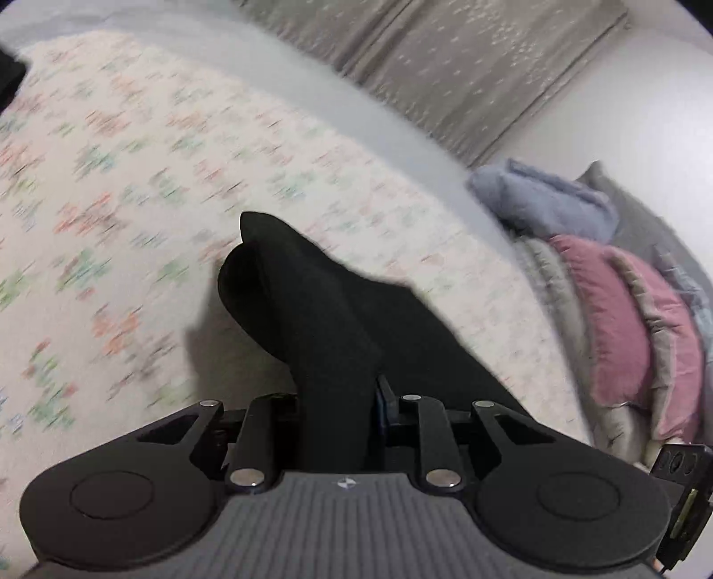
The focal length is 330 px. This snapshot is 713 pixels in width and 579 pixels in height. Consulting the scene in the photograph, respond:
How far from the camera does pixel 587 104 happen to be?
64.93 inches

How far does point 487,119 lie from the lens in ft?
6.523

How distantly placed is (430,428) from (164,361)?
0.516ft

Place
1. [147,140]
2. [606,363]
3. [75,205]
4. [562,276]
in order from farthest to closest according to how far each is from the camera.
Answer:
[562,276] → [606,363] → [147,140] → [75,205]

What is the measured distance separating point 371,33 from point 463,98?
2.554ft

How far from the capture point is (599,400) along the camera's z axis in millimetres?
513

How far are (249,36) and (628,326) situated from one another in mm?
1281

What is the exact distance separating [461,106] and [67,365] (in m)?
2.492

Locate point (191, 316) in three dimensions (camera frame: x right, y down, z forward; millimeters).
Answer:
(-99, 7, 200)

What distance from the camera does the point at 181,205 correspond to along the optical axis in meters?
0.244

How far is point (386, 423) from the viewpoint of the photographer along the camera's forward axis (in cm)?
9.6

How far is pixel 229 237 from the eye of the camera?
0.259 metres

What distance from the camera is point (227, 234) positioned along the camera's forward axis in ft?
0.851

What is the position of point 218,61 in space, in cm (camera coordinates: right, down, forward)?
(-24.0, -46.1, 47.2)

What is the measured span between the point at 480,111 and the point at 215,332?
8.109 feet

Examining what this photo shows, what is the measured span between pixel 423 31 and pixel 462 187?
1.529 m

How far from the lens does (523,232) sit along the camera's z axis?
96.8 cm

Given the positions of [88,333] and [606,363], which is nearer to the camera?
[88,333]

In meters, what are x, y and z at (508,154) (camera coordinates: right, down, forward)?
(1.194, -1.107, 2.071)

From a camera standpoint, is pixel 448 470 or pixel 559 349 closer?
pixel 448 470

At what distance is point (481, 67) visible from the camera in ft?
5.663

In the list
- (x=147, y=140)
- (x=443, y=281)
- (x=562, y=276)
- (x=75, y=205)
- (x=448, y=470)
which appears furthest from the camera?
(x=562, y=276)

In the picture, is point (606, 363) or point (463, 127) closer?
point (606, 363)
